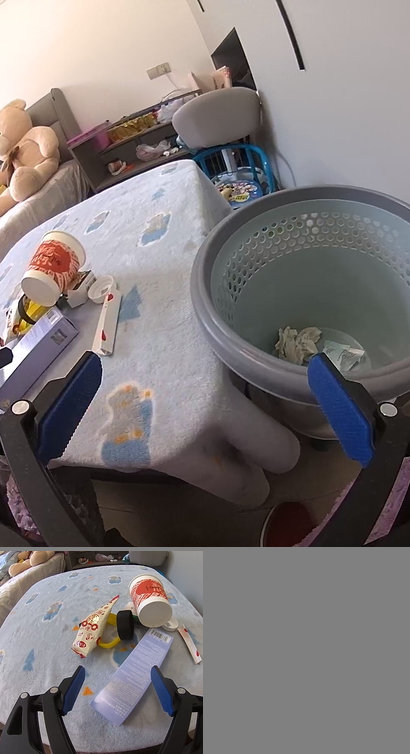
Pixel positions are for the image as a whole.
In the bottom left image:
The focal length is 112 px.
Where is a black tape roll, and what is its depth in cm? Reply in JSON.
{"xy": [125, 625], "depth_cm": 15.7}
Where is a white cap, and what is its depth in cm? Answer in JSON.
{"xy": [171, 625], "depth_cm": 22.4}
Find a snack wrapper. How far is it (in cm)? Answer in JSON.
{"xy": [93, 627], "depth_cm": 17.1}
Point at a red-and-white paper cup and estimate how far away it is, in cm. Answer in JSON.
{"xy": [150, 603], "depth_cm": 13.8}
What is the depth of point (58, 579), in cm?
42.4
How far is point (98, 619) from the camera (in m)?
0.174
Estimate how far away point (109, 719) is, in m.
0.098
